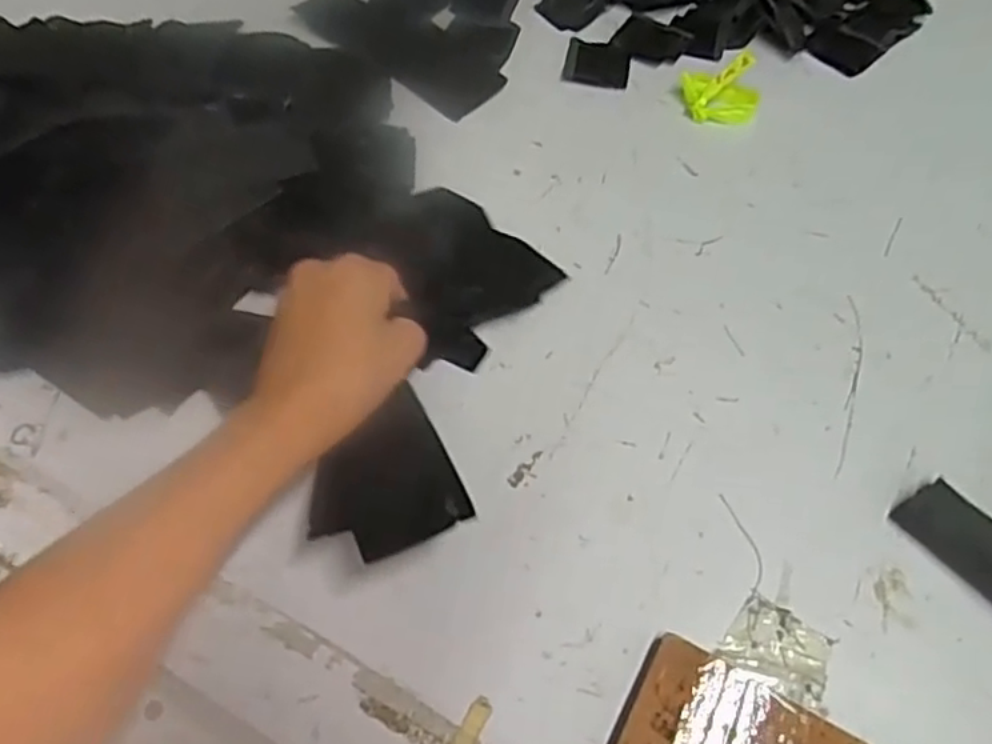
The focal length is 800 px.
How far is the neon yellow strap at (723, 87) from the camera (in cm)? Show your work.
Opposite edges: (678, 90), (757, 91)
Real size ~ 5.7 cm
Size in the image = sqrt((757 - 678)**2 + (91 - 90)**2) = 79 px
Depth = focal length * real size / size in the image = 800 * 5.7 / 79 = 57.7 cm
